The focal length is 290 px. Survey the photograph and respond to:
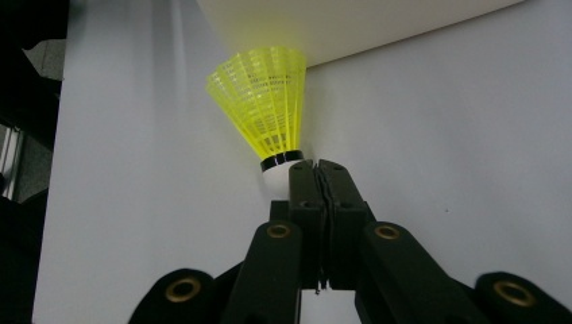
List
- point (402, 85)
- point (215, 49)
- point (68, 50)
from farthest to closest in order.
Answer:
point (68, 50)
point (215, 49)
point (402, 85)

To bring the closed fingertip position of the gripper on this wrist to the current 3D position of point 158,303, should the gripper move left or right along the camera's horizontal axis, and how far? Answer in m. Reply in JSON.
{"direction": "left", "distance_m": 0.032}

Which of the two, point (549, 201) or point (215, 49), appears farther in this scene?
point (215, 49)

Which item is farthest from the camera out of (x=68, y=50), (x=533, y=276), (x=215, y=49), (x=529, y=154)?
(x=68, y=50)

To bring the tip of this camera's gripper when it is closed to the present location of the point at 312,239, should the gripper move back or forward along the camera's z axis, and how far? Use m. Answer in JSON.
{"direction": "back", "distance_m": 0.038}

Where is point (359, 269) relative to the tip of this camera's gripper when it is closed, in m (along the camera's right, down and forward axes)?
(0.009, 0.020, -0.041)

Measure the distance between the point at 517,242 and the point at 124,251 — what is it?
231 mm

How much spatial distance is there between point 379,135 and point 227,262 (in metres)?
0.12

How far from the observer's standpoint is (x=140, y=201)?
0.669 feet

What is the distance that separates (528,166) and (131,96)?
288mm

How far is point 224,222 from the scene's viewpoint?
186mm

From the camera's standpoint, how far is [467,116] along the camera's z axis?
0.19m

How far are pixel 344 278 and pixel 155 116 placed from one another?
0.21 meters

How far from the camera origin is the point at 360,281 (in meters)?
0.07

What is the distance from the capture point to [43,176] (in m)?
1.09

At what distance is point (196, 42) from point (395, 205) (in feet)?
0.70

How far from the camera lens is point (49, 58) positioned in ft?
4.22

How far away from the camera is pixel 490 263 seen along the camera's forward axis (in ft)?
0.49

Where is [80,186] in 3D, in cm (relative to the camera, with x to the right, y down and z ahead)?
(-15.4, 1.9, 21.9)

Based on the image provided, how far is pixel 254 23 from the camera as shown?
6.72 inches

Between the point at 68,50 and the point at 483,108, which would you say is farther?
the point at 68,50

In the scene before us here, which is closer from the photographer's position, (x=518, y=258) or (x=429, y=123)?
(x=518, y=258)

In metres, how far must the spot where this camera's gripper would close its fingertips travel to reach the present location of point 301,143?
0.09

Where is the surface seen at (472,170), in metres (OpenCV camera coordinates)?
(0.111, 0.005, 0.172)

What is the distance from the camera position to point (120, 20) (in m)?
0.29

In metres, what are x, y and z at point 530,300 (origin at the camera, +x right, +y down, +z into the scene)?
(0.043, 0.024, 0.051)
